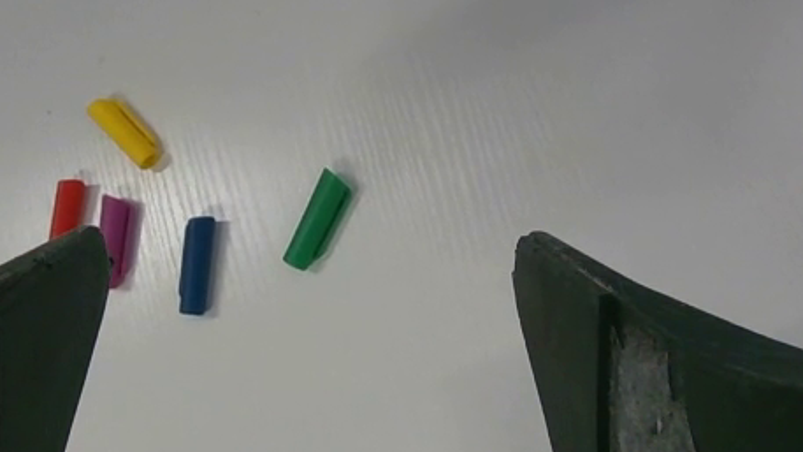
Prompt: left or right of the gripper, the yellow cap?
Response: Left.

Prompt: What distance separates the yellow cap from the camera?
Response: 0.318 m.

